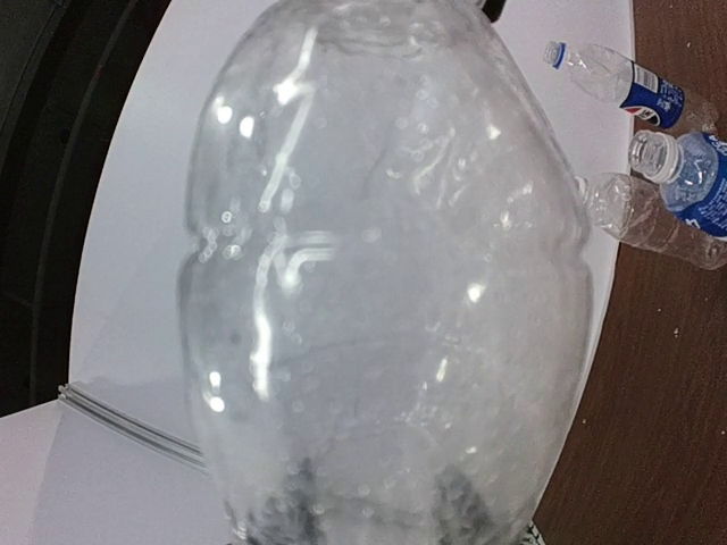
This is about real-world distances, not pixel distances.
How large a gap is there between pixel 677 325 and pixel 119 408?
0.900 m

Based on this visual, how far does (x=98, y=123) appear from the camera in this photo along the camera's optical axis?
1.491 meters

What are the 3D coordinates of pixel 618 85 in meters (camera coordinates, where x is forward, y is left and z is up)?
(0.310, -0.260, 0.210)

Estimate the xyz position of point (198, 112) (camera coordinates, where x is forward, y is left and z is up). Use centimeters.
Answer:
(56.8, 30.2, 29.6)

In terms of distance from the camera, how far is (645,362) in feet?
1.272

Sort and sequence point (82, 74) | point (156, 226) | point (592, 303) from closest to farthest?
point (592, 303) < point (156, 226) < point (82, 74)

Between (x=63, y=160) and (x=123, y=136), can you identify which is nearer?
(x=123, y=136)

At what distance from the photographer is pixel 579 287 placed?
0.536m

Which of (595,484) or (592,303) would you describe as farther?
(592,303)

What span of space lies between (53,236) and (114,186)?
4.745 ft

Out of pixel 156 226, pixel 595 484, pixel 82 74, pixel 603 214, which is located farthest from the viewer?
pixel 82 74

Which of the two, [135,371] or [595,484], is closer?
[595,484]

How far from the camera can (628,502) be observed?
0.326 metres

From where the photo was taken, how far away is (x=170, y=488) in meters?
0.483

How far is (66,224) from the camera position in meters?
1.496

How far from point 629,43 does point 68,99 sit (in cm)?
223.5

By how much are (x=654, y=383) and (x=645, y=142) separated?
12.56 inches

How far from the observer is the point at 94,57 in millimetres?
1378

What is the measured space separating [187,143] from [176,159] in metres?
0.034

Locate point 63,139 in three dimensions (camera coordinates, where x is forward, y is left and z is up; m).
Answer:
(1.387, 1.558, 0.729)

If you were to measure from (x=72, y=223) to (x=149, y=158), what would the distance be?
1465 millimetres

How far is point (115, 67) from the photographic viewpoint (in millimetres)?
1460

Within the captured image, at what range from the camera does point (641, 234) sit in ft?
0.934
